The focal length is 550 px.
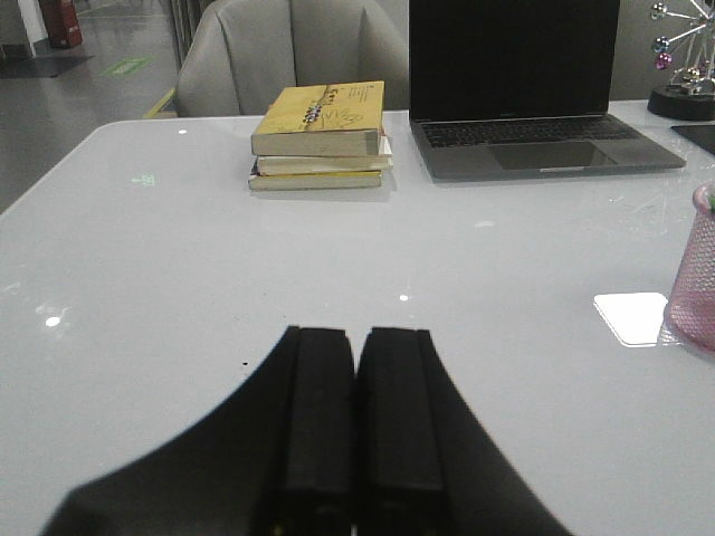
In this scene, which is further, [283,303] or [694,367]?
[283,303]

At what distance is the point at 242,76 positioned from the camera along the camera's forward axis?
3.618 feet

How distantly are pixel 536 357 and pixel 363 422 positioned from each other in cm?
32.1

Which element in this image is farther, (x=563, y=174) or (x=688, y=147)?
(x=688, y=147)

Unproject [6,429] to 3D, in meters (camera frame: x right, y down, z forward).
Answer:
(-0.214, 0.113, 0.335)

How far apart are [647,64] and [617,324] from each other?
2.729 ft

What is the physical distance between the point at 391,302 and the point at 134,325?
0.652 ft

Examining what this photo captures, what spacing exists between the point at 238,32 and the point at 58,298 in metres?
0.778

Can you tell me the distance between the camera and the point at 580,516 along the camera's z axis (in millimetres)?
277

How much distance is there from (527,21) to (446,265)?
47.1 centimetres

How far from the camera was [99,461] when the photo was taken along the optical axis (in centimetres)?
31.1

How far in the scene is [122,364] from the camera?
38.2 cm

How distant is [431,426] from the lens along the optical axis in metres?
0.083

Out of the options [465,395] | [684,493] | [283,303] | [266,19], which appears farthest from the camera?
[266,19]

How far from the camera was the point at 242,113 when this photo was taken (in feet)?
3.668

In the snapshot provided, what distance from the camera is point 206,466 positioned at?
0.069 metres

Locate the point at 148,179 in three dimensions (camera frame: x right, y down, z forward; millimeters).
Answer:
(-258, -79, 676)

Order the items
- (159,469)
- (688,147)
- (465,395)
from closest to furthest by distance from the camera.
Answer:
(159,469) → (465,395) → (688,147)

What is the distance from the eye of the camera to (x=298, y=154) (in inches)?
24.52

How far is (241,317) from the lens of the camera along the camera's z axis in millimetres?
425

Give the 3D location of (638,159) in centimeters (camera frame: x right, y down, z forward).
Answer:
(33.7, -10.1, 66.6)

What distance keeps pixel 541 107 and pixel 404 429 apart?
818 mm

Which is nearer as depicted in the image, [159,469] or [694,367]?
[159,469]
